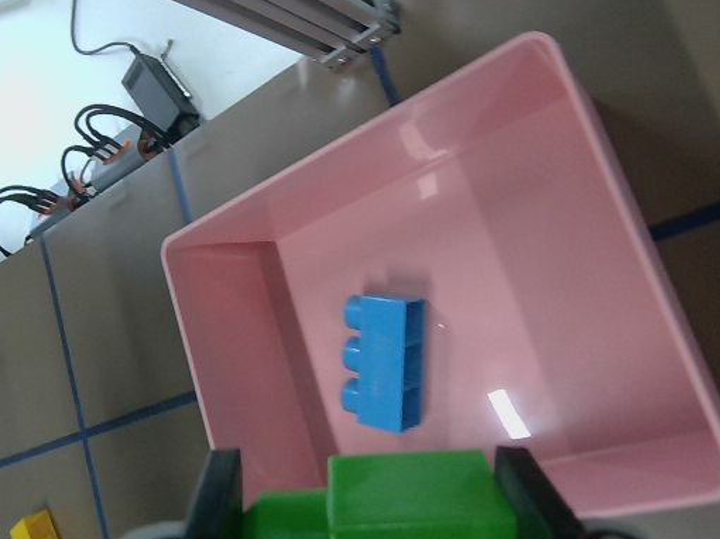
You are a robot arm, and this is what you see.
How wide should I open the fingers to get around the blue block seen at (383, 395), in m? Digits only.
0.058

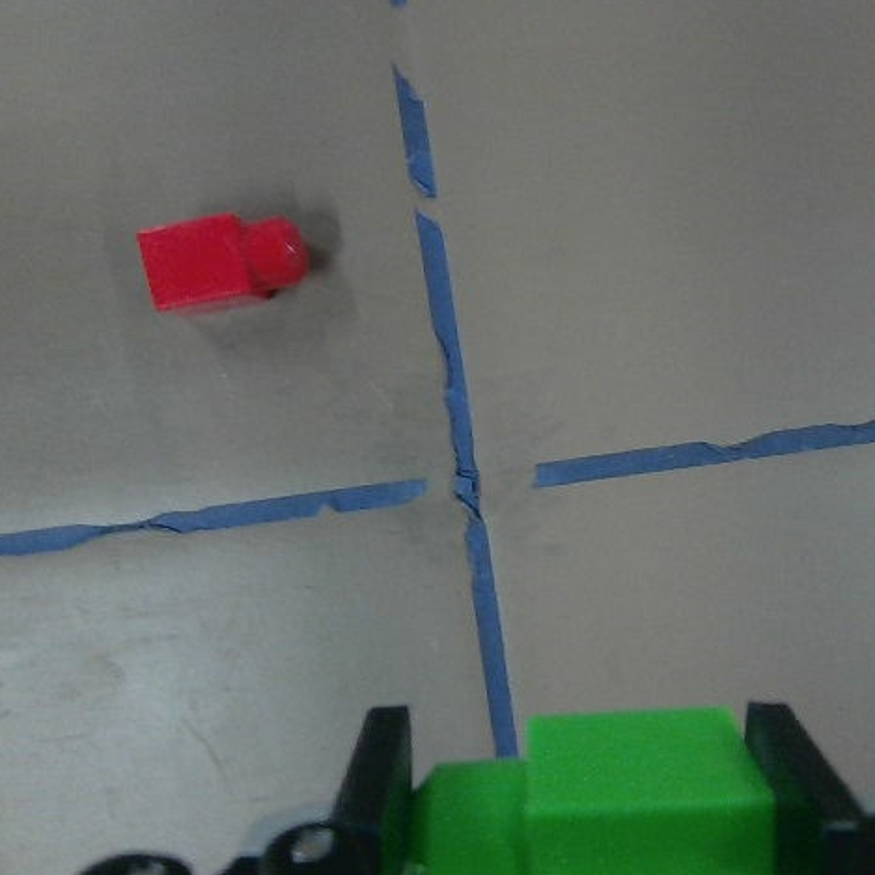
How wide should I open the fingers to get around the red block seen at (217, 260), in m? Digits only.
0.034

